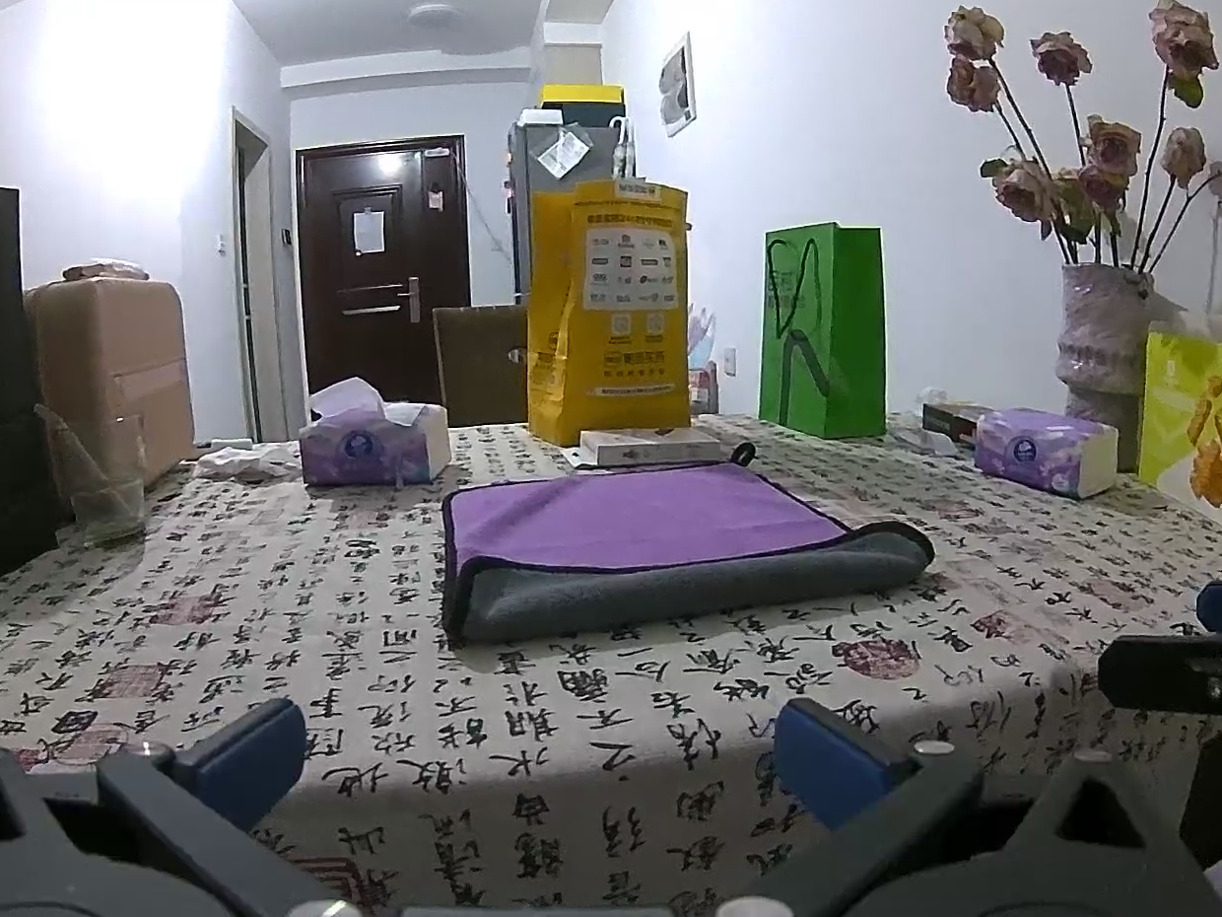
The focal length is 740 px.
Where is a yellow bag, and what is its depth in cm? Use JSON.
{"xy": [608, 283], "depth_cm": 79.4}
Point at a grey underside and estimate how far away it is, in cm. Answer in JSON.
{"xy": [509, 603], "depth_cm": 37.8}
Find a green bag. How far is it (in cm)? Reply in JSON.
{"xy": [822, 358], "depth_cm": 85.6}
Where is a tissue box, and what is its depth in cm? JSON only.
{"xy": [1047, 452], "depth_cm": 59.0}
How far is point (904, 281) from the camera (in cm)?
126.8
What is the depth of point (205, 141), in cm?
287.3
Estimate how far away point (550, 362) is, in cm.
87.8
